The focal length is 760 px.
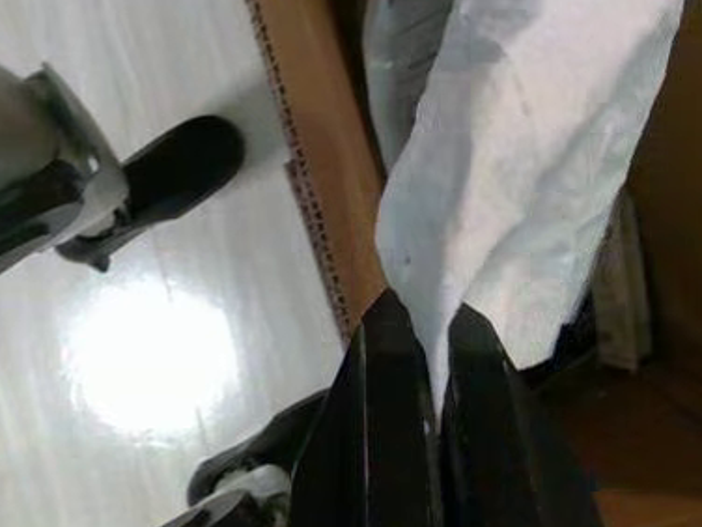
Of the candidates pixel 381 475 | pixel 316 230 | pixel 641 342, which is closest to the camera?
pixel 381 475

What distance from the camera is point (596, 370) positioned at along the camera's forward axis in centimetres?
53.7

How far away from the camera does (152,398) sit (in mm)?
662

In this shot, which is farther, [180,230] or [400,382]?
[180,230]

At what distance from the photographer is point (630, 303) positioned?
51.7cm

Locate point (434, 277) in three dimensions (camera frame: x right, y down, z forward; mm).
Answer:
(10, 2, 87)

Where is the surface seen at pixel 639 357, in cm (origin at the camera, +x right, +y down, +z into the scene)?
(19.8, 6.4, 52.4)

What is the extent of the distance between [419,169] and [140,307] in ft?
1.983

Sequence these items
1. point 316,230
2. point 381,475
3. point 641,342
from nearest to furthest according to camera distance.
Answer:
point 381,475
point 316,230
point 641,342

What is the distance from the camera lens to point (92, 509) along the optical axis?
668mm

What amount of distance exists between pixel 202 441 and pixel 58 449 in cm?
12.9

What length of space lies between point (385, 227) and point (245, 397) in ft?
1.895

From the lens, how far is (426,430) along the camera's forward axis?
7.6 centimetres

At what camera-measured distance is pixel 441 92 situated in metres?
0.089

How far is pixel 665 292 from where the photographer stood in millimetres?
502

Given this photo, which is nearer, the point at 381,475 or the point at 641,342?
the point at 381,475

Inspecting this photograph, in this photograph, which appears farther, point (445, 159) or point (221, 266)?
point (221, 266)

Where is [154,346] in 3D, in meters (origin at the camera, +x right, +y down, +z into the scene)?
(-0.169, 0.071, 0.662)

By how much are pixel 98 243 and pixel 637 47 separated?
52.5cm

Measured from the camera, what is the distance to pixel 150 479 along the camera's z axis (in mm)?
662

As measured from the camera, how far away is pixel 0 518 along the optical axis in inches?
26.69

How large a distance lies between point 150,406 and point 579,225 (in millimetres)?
590

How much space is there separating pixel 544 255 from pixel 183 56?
0.579 m
